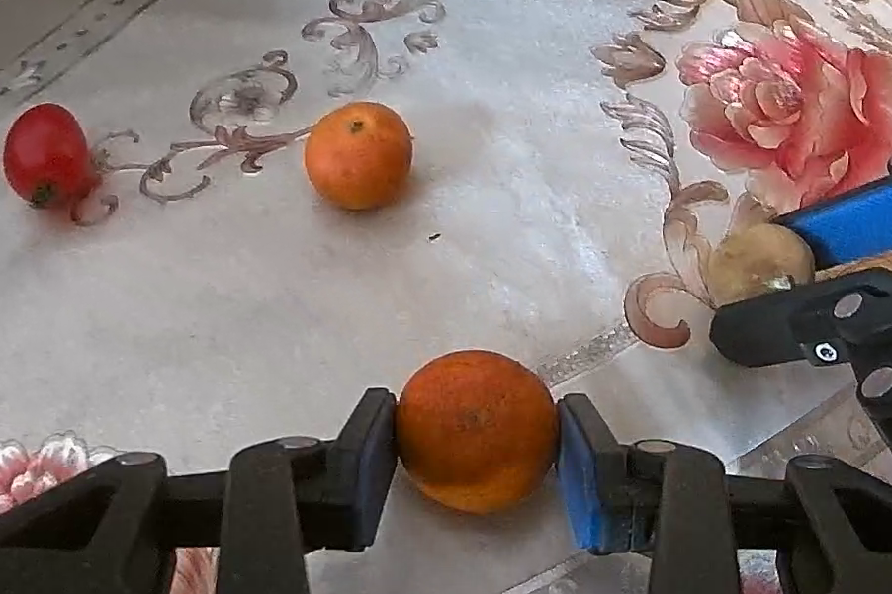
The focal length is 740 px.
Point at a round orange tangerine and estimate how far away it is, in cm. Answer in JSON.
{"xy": [476, 430], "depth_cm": 13.8}
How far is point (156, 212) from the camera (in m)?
0.215
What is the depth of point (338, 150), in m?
0.202
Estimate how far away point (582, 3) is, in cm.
27.4
